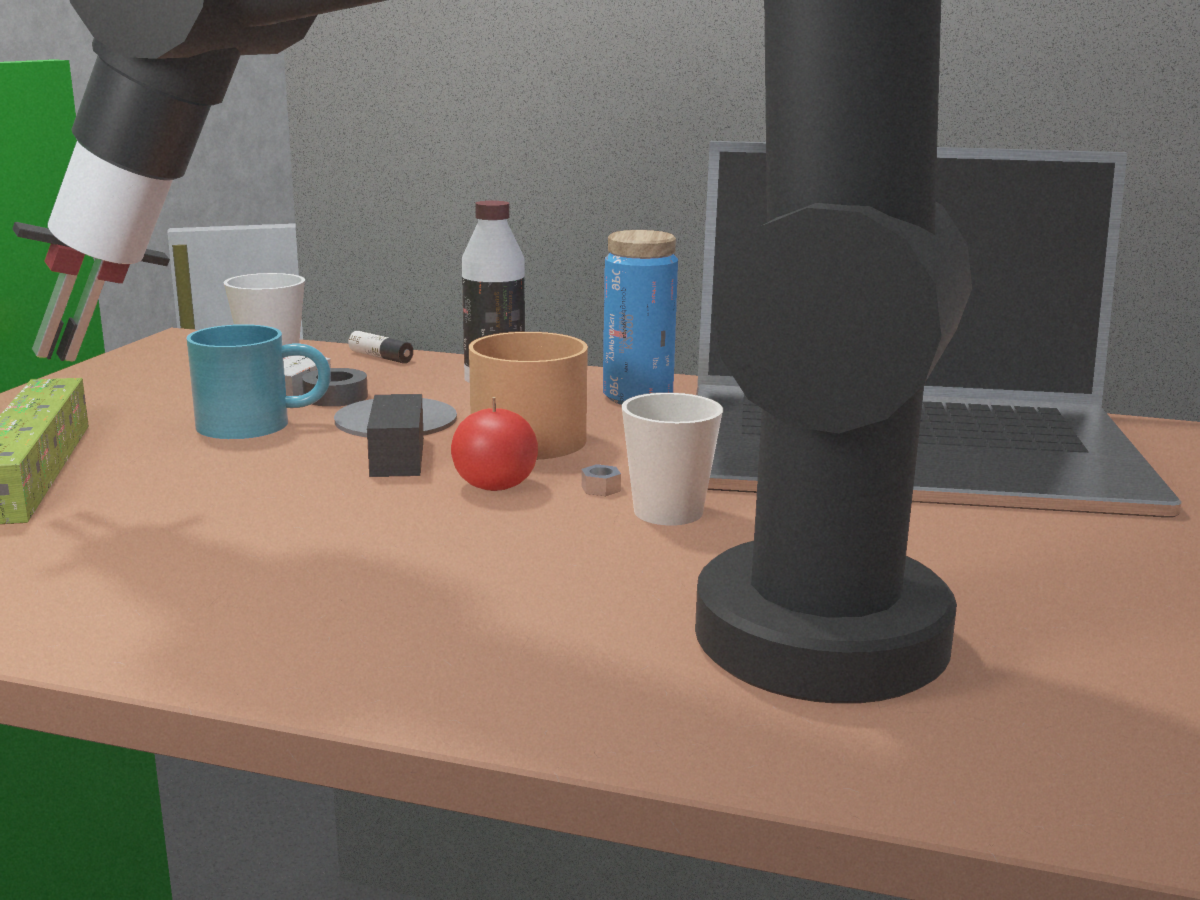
Q: How far away from the viewer does the bottle at (492, 278) sit? No need to be exact.
A: 109 cm
Q: Compare the depth of the spot at (195, 204) and the box at (38, 442). Which is farther?
A: The spot at (195, 204)
Q: What's the z-distance of the nut at (601, 480) from the camera? No need to be exact.
A: 87 cm
Q: How much further from the camera does the spot at (127, 187) appear to be than the spot at (917, 666)? No need to be exact.
A: 15 cm
